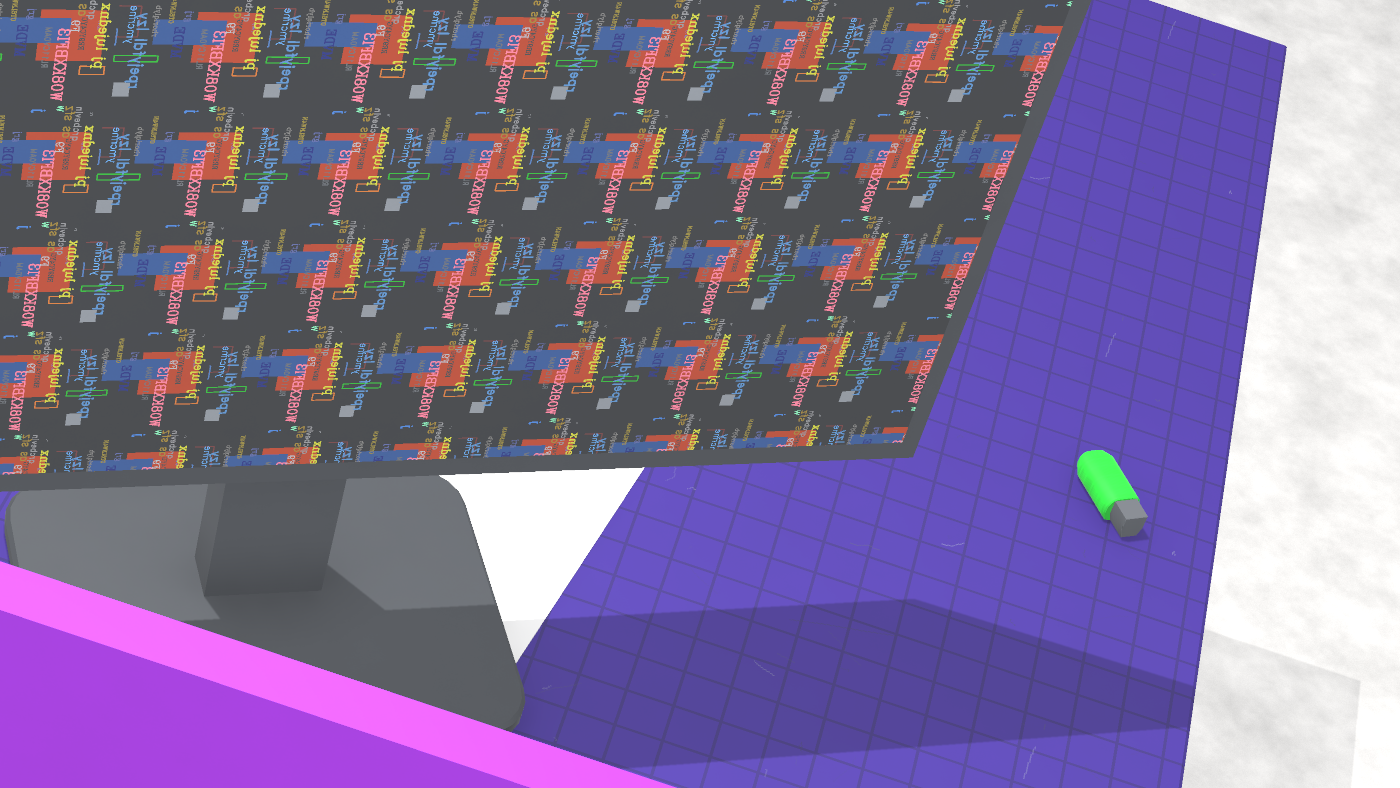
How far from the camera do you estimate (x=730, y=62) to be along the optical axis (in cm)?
130.1

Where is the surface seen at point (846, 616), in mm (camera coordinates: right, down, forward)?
(72, 109, 1559)

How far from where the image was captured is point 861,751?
149.5 cm

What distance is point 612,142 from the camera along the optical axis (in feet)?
4.310

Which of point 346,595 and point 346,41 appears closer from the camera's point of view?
point 346,41

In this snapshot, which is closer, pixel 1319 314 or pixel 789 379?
pixel 789 379

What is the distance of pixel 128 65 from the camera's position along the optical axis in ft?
3.988

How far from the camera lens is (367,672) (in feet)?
4.739

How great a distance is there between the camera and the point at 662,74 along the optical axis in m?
1.295

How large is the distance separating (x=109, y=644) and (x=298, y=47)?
29.9 centimetres

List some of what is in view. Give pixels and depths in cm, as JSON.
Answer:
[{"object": "plug", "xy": [1111, 492], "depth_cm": 164.8}]

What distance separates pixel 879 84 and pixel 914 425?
0.219 metres

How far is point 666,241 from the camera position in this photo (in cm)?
136.3

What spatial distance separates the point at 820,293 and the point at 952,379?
310 millimetres

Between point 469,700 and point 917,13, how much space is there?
379 mm

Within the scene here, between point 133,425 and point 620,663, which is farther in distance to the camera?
point 620,663

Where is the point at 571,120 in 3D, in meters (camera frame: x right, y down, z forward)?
(-0.052, -0.112, 1.299)

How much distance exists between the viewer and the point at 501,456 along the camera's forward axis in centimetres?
142.9
